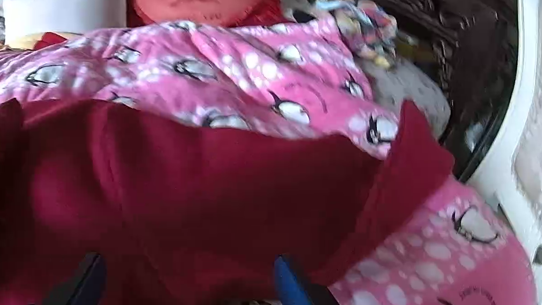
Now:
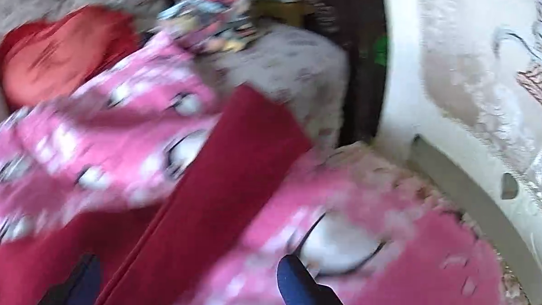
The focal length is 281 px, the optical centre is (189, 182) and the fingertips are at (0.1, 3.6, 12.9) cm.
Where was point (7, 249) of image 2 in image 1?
[229, 134]
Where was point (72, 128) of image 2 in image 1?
[270, 60]
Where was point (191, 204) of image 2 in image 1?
[395, 171]
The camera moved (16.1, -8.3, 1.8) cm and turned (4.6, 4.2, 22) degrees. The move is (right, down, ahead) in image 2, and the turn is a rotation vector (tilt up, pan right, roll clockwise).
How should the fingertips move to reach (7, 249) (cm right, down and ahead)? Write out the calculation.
In image 1: (229, 134)
Lens distortion: too large to triangulate
Depth by eye ~ 20.8 cm
Right of the camera ~ -16.3 cm
Down from the camera ~ 6.1 cm
Offset = (right, down, depth) - fingertips = (-16.3, 6.1, 20.8) - (0.1, 3.6, 12.9) = (-16.4, 2.5, 7.9) cm
Is that point where the fingertips would close? no
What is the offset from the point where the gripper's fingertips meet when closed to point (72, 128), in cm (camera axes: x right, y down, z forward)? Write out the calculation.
In image 1: (270, 60)
Lens distortion: too large to triangulate
Depth by eye ~ 31.4 cm
Right of the camera ~ -14.2 cm
Down from the camera ~ -6.5 cm
Offset = (right, down, depth) - fingertips = (-14.2, -6.5, 31.4) - (0.1, 3.6, 12.9) = (-14.3, -10.1, 18.5) cm
Is that point where the fingertips would close? no
